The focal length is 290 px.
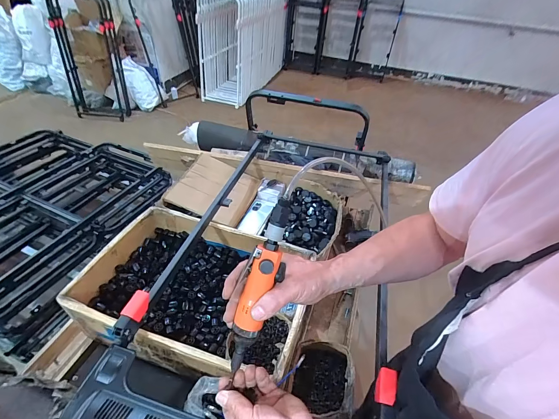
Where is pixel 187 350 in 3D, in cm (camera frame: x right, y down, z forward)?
(-18.2, 27.9, 57.6)

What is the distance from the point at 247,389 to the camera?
1.448ft

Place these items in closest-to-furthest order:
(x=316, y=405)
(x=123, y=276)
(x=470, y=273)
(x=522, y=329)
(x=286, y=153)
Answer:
(x=522, y=329)
(x=470, y=273)
(x=316, y=405)
(x=123, y=276)
(x=286, y=153)

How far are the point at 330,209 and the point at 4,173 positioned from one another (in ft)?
7.537

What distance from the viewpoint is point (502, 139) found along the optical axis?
31.8 centimetres

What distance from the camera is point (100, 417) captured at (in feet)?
1.437

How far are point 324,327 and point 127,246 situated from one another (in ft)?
2.005

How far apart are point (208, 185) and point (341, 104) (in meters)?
0.568

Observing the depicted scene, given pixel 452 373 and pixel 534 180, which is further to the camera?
pixel 452 373

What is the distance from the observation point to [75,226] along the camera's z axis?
1303mm

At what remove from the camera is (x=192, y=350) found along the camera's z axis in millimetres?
576

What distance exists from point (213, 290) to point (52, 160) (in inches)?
80.29

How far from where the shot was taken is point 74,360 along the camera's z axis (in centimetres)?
72.9

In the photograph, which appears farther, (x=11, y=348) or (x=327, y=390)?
(x=11, y=348)

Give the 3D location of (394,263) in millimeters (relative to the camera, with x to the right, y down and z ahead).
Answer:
(182, 85, 458)

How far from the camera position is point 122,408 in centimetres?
44.6

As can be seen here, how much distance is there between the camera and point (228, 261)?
2.819 ft

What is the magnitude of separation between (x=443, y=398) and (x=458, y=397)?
15 millimetres

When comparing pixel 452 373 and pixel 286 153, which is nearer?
pixel 452 373

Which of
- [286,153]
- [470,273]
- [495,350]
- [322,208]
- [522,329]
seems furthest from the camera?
[286,153]

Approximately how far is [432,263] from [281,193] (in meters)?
0.663

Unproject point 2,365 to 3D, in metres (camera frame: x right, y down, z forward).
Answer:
(-0.528, 0.297, 0.553)

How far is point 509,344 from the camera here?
10.38 inches
